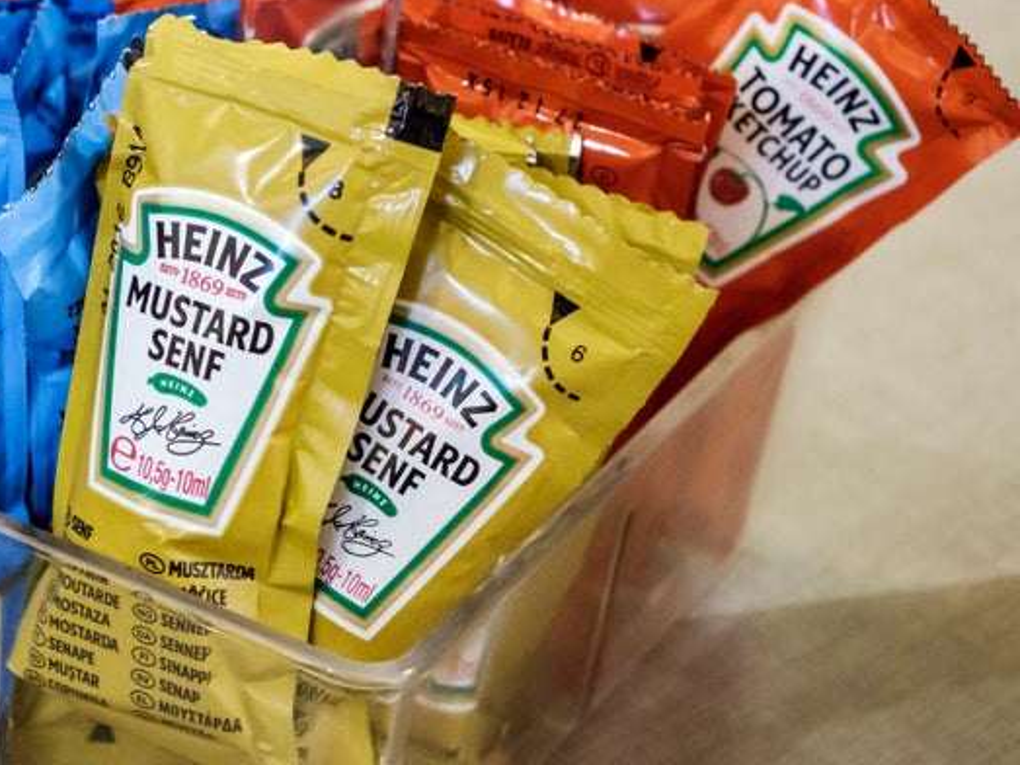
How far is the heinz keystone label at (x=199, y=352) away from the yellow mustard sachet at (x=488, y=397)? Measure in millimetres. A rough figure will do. Approx. 42 mm.
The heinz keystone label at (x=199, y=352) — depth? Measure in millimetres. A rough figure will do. Approx. 369 mm.
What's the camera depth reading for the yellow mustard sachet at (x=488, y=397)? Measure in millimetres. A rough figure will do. Approx. 372 mm.
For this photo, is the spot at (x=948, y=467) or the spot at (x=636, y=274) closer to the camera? The spot at (x=636, y=274).
